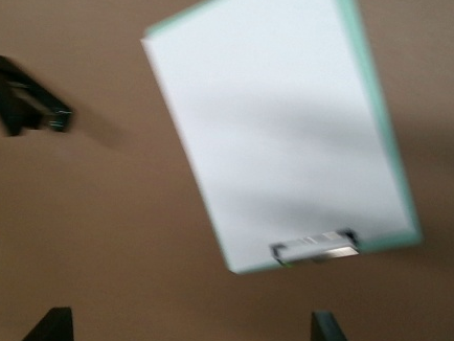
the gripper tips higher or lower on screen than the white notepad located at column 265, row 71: lower
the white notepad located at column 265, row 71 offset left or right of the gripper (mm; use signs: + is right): 59
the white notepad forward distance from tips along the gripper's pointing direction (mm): 286
